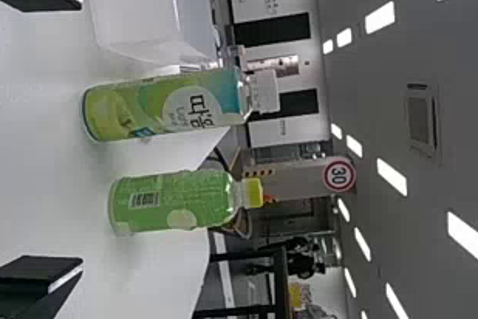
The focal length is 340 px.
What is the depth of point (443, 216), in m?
3.803
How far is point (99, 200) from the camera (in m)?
0.382
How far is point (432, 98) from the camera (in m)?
3.683
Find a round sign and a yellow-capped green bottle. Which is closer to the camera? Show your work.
Round sign: at (339, 171), depth: about 481.1 cm
Yellow-capped green bottle: at (183, 200), depth: about 36.5 cm
Compare the depths: 36.5 < 481.1
Answer: yellow-capped green bottle
